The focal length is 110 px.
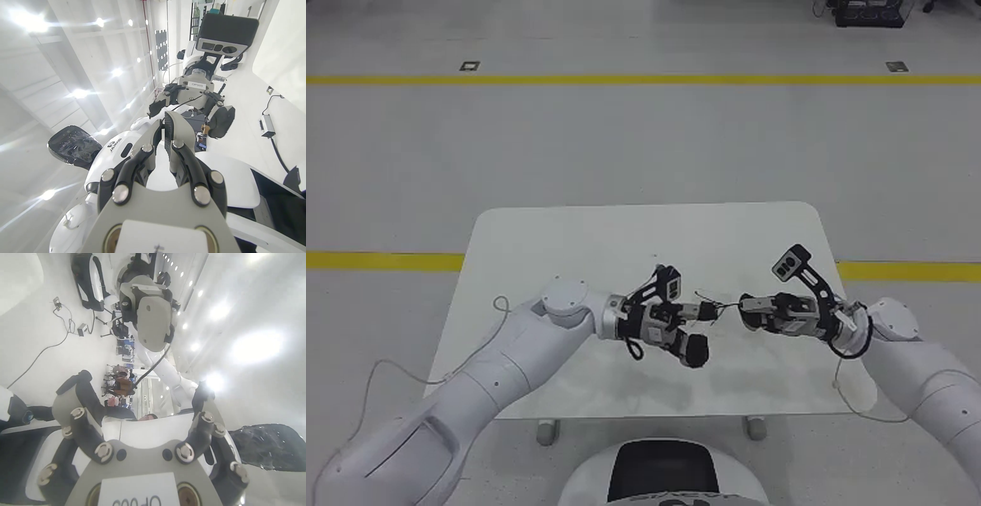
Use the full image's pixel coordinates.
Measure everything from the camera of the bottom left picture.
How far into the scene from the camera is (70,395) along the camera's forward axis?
8.1 cm

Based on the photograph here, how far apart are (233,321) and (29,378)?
16.707ft

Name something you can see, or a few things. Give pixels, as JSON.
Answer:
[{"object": "zip tie", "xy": [154, 366]}]

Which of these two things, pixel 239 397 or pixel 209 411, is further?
pixel 239 397

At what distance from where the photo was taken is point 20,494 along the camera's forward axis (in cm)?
22.9

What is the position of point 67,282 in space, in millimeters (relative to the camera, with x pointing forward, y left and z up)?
(1430, 1075, 1283)

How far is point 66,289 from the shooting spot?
4.700ft

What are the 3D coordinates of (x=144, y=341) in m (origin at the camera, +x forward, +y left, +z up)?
(0.143, 0.005, 0.050)

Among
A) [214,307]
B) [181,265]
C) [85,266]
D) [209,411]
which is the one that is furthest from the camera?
[181,265]

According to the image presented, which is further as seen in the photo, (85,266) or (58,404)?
(85,266)

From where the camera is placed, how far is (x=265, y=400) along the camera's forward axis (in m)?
2.959

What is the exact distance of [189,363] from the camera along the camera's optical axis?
5.539 m

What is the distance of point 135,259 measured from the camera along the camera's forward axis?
167mm

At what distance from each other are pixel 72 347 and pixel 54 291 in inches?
27.17

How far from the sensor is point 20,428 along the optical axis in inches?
15.92

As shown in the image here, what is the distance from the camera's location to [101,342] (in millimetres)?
2988

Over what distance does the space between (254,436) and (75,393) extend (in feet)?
2.061

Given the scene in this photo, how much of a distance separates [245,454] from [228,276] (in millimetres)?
5381
